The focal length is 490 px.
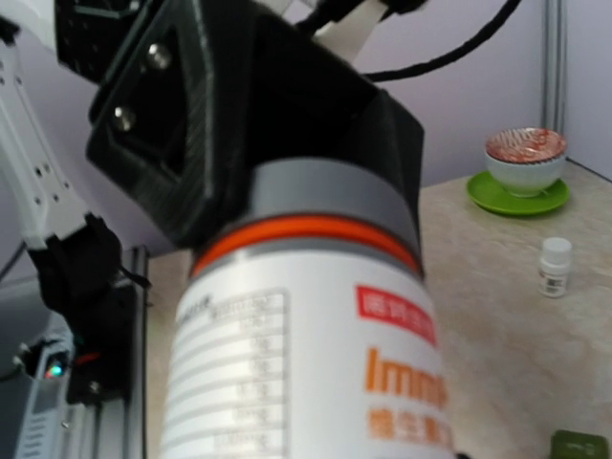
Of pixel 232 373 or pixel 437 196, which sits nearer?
pixel 232 373

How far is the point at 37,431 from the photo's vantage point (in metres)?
0.425

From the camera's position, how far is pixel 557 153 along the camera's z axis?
2.072 ft

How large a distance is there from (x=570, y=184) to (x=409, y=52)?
0.325 m

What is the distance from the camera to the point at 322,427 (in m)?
0.061

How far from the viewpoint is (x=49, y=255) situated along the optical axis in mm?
433

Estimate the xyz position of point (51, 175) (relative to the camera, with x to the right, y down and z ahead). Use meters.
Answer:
(-0.237, -0.051, 0.431)

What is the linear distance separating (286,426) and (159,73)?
3.98 inches

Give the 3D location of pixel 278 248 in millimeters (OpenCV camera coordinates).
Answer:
(-4, 3, 79)

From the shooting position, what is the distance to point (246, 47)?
0.377ft

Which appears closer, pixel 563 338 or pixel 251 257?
pixel 251 257

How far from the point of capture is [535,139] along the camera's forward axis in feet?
2.291

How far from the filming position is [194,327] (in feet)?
0.260

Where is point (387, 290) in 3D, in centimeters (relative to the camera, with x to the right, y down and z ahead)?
(1.4, 1.0, 7.8)

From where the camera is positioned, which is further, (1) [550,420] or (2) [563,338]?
(2) [563,338]

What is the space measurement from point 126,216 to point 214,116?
672 millimetres

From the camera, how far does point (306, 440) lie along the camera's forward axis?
0.060 metres

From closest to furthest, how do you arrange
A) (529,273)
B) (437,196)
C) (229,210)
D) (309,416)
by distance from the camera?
(309,416), (229,210), (529,273), (437,196)

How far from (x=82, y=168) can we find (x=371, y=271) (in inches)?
26.97

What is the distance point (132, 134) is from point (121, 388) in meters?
0.394

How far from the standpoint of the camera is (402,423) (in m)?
0.065

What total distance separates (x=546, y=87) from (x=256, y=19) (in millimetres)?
830

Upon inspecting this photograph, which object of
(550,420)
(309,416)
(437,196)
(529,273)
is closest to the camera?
(309,416)
